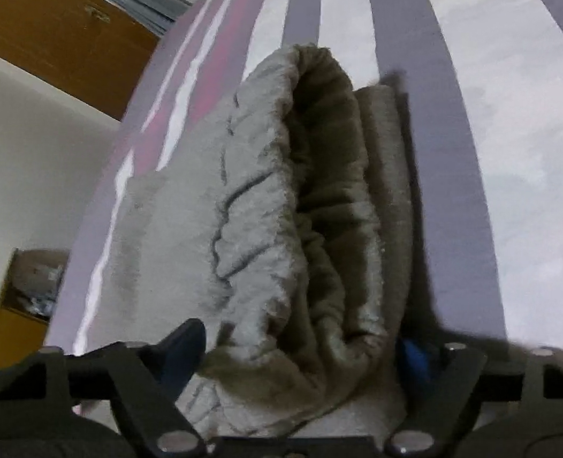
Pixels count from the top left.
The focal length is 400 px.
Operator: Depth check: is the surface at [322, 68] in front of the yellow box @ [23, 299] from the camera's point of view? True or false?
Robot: True.
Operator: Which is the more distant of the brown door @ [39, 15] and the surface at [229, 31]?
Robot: The brown door @ [39, 15].
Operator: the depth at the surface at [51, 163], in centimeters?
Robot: 229.2 cm.
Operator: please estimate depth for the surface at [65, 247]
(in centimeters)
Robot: 221.4 cm.
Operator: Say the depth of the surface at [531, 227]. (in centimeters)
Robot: 11.1 cm.
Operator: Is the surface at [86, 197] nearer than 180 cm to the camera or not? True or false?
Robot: False.
